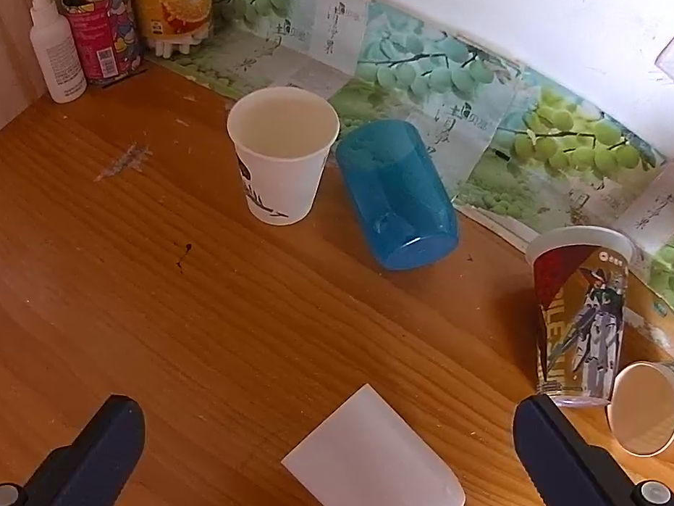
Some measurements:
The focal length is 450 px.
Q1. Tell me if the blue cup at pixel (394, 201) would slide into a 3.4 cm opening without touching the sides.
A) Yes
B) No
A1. B) No

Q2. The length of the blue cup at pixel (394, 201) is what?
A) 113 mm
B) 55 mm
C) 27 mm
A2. A) 113 mm

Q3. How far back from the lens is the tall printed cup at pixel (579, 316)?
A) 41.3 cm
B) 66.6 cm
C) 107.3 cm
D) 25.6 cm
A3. D) 25.6 cm

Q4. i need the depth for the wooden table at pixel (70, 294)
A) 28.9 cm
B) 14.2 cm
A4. A) 28.9 cm

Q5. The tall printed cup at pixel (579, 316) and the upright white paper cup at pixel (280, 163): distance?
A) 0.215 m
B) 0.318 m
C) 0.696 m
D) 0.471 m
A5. A) 0.215 m

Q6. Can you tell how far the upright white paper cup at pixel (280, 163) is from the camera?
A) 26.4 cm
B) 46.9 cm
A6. A) 26.4 cm

